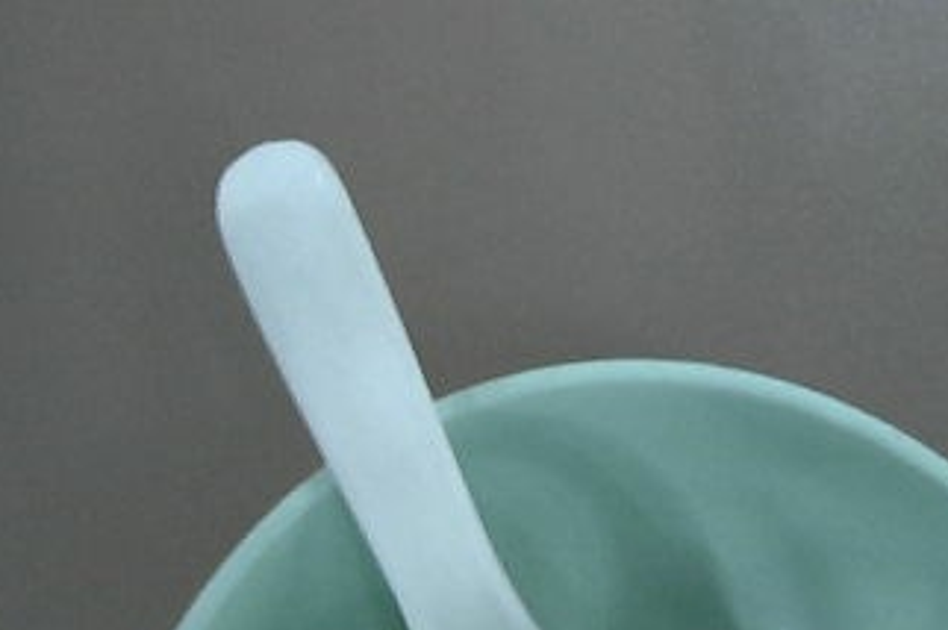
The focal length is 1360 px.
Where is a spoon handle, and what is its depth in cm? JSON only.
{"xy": [292, 234], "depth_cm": 22.3}
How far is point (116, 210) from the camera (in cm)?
26.1
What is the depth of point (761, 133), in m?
0.255
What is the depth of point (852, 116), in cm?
25.4
